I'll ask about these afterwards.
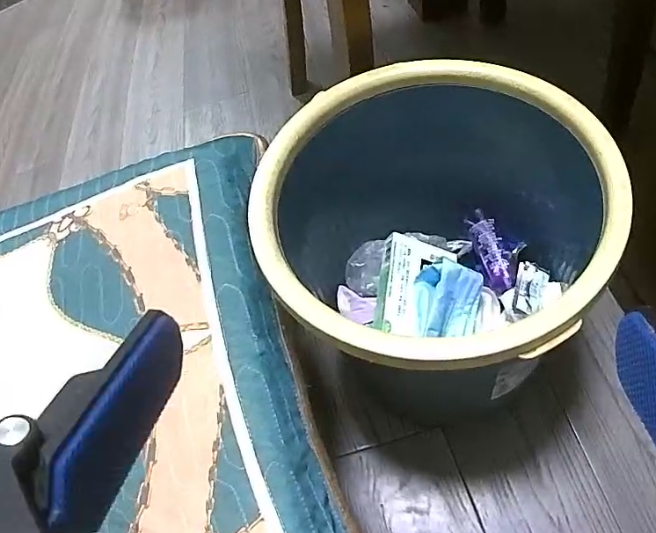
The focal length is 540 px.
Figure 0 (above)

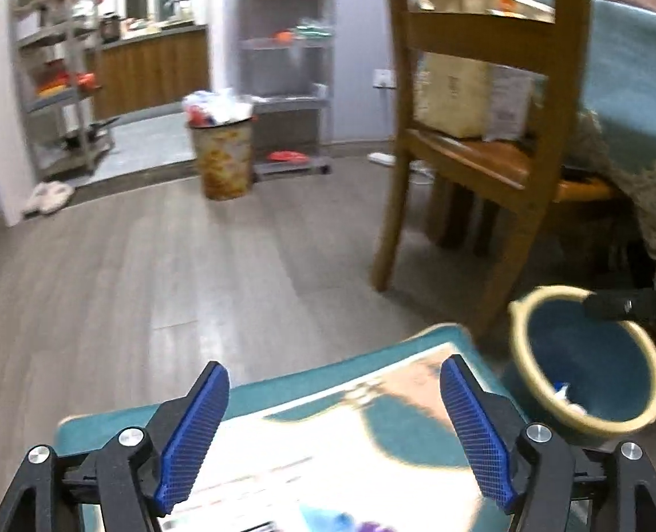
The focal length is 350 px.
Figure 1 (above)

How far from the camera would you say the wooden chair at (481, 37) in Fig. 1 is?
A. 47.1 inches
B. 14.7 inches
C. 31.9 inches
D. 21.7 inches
B
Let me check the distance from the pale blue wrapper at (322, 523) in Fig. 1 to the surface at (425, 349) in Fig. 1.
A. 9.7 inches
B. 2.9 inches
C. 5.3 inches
A
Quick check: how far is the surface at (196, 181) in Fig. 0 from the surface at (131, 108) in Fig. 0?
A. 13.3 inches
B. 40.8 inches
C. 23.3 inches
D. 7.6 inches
C
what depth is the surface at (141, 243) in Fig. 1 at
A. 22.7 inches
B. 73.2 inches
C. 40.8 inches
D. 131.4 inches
C
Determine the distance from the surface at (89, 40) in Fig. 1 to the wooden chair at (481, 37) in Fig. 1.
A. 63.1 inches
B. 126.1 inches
B
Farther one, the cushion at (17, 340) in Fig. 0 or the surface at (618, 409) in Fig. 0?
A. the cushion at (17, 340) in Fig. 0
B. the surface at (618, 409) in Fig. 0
B
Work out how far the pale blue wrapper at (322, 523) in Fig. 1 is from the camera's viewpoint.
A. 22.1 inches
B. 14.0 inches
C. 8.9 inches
C
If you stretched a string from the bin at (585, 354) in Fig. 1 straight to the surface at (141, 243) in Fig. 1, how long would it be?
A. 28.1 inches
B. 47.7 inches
B
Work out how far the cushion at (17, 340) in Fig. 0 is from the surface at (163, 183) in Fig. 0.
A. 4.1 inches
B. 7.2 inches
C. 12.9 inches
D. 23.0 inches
B
